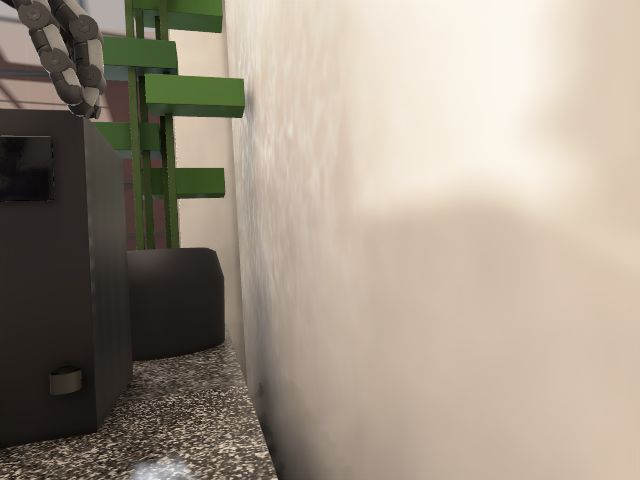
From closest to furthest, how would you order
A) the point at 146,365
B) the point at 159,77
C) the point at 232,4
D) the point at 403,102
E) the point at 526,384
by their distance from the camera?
the point at 526,384 < the point at 403,102 < the point at 146,365 < the point at 159,77 < the point at 232,4

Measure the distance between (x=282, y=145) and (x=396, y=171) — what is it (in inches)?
18.99

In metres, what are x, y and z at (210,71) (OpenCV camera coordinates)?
(-0.502, -0.772, 1.893)

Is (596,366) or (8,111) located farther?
(8,111)

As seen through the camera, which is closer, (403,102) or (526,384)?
(526,384)

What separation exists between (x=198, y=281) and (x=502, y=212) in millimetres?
954

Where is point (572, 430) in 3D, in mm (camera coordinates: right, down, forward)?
(111, 84, 181)

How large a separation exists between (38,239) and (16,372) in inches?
7.14

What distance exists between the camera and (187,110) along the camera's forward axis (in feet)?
3.824

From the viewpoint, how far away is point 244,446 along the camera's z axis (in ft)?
1.668

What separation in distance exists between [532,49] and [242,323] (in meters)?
1.802

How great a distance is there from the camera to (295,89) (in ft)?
2.140

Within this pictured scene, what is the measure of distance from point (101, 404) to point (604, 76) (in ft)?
2.283

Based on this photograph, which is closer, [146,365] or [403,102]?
[403,102]

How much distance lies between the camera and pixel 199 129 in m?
1.866

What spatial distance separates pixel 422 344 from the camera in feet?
1.001

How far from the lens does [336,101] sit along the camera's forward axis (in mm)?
464

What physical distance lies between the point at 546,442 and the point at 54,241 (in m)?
0.620

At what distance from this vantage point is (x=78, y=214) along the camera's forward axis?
1.928 feet

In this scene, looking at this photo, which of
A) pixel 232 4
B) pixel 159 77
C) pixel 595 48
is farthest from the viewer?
pixel 232 4

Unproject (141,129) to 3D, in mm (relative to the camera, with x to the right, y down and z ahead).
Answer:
(-510, -316, 1180)

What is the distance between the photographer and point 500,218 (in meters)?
0.218

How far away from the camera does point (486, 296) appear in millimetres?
232
